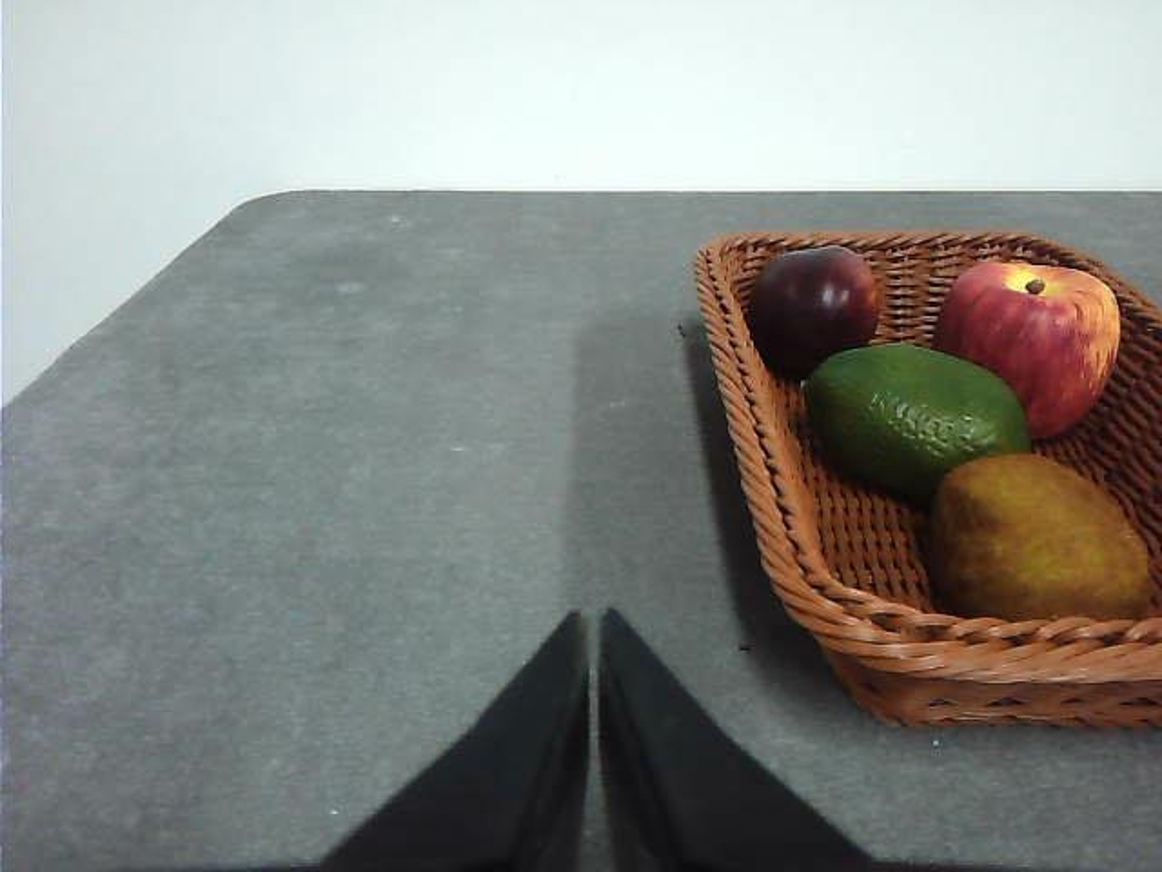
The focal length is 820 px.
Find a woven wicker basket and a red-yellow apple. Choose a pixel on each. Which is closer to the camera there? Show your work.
Woven wicker basket: at (799, 527), depth ≈ 22.9 cm
Red-yellow apple: at (1028, 336), depth ≈ 32.5 cm
Comparison: 22.9 < 32.5
Answer: woven wicker basket
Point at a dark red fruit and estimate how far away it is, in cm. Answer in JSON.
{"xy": [814, 306], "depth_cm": 37.4}
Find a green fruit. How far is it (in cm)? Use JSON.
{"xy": [914, 418], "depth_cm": 30.0}
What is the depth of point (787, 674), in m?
0.27
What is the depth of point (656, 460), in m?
0.37
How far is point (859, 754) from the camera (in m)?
0.24
